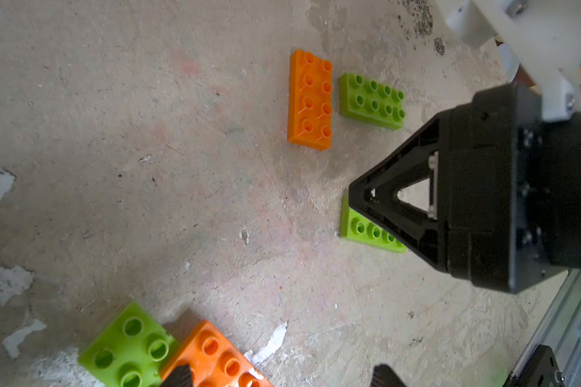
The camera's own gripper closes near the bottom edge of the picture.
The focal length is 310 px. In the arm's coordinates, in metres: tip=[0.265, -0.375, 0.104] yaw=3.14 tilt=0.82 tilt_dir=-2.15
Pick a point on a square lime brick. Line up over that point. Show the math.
Square lime brick: at (133, 346)
Spot straight below the gripper: (216, 342)
Offset right in the picture ≈ -0.037 m
Offset up in the picture ≈ 0.000 m
Picture right, in the arm's axes = (cos(yaw), sin(yaw)) = (cos(3.14), sin(3.14)) = (-1.000, 0.002)
Picture up, in the arm's axes = (-sin(yaw), cos(yaw)) = (-0.002, -1.000)
Move = offset right × picture right + offset up × picture up = -0.037 × (-1.000, 0.002) + 0.000 × (-0.002, -1.000) = (0.037, 0.000) m
Goal = tip + move = (0.265, -0.375) + (0.037, 0.000) = (0.302, -0.375) m
Length of the move = √(0.037² + 0.000²) = 0.037 m
Lined up to begin with (within 0.02 m)? 0.037 ≥ 0.02, so no
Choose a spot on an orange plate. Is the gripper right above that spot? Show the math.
Orange plate: at (308, 69)
Spot straight below the gripper: (216, 342)
Offset right in the picture ≈ 0.065 m
Offset up in the picture ≈ 0.168 m
Picture right, in the arm's axes = (cos(yaw), sin(yaw)) = (cos(3.14), sin(3.14)) = (-1.000, 0.002)
Picture up, in the arm's axes = (-sin(yaw), cos(yaw)) = (-0.002, -1.000)
Move = offset right × picture right + offset up × picture up = 0.065 × (-1.000, 0.002) + 0.168 × (-0.002, -1.000) = (-0.065, -0.168) m
Goal = tip + move = (0.265, -0.375) + (-0.065, -0.168) = (0.200, -0.543) m
Length of the move = √((-0.065)² + (-0.168)²) = 0.180 m
Lined up (within 0.02 m)? 0.180 ≥ 0.02, so no
